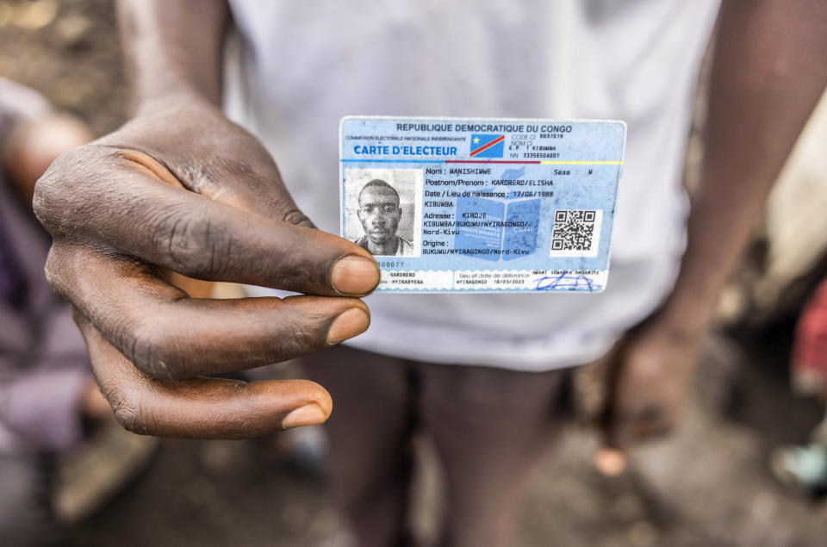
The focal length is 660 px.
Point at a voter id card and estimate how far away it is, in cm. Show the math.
Location: (481, 202)
Edges: (342, 194), (613, 209)
Apparent span = √((613 − 342)² + (209 − 194)²) = 271 px
Real span ≈ 8.4 cm
Depth = focal length × real span ÷ apparent span = 660 × 8.4 ÷ 271 = 20.5 cm
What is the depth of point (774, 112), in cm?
23.9
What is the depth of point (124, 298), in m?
0.181
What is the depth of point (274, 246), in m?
0.179
